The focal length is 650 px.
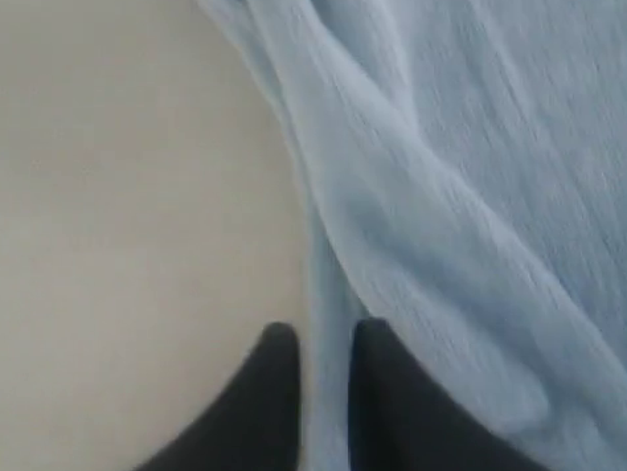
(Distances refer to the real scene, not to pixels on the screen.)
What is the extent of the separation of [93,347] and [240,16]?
149 millimetres

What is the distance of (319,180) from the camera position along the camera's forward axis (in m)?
0.260

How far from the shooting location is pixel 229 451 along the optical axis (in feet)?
0.239

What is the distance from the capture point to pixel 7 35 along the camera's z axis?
284 millimetres

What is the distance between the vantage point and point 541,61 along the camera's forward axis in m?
0.275

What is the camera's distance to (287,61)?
0.262 m

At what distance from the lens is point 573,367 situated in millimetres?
255

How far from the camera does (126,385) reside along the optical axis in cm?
26.5

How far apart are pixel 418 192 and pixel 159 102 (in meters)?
0.117

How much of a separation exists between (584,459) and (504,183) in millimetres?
113

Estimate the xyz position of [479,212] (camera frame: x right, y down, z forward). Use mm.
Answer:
(66, -9, 258)

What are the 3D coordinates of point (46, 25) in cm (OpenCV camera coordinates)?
(-11.5, -9.1, 28.4)

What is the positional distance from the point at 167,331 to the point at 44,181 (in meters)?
0.081

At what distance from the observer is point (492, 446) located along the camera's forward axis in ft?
0.248

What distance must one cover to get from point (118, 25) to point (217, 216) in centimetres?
9.5

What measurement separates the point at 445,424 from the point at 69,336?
8.65 inches

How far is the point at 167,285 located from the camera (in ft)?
0.882

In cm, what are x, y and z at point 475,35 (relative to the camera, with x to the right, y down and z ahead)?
(6.9, -8.5, 27.5)
